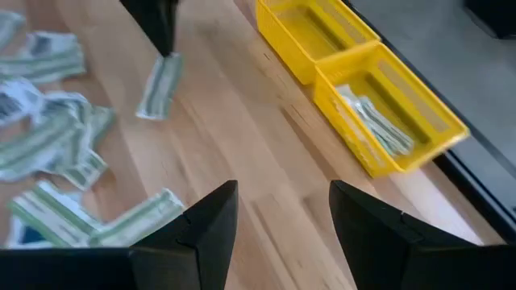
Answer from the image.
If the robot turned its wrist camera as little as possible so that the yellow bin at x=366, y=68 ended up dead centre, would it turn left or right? right
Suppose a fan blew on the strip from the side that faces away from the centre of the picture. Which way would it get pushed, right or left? right
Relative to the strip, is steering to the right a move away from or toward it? away from
